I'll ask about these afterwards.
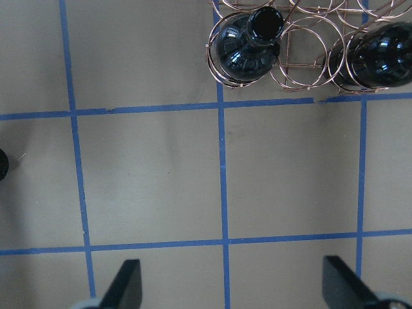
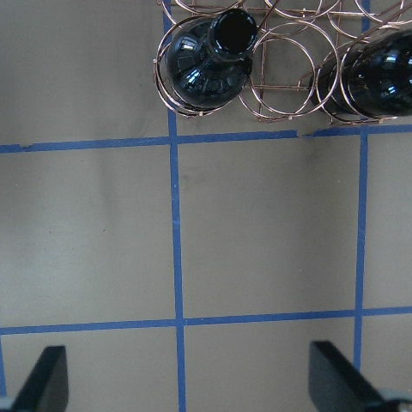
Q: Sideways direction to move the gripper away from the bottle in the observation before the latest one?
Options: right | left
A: left
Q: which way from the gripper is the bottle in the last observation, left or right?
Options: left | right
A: right
